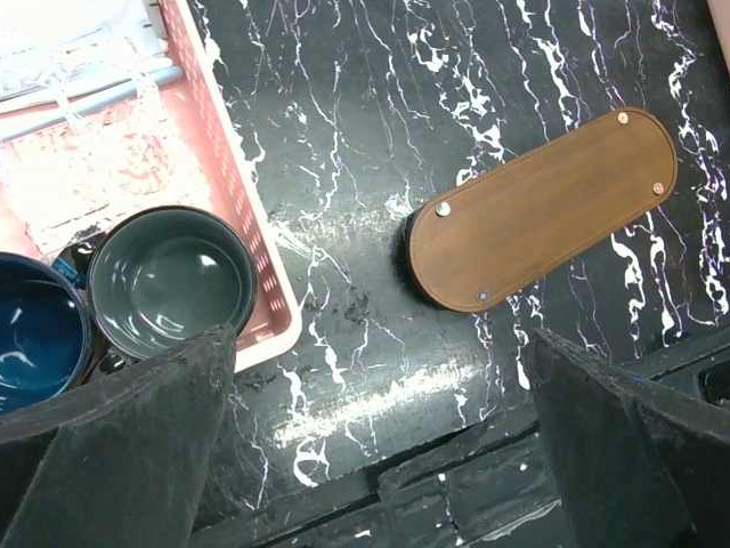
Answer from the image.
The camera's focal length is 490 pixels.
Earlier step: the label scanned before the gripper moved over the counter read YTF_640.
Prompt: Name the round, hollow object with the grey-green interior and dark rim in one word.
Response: Cup

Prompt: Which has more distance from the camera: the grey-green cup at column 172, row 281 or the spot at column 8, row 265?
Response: The grey-green cup at column 172, row 281.

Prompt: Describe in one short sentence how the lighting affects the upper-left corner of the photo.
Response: The upper-left corner is overexposed, with details washed out to white.

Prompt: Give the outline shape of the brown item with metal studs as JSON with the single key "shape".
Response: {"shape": "elongated oval with rounded ends"}

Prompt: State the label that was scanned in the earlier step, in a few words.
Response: The label was YTF_640

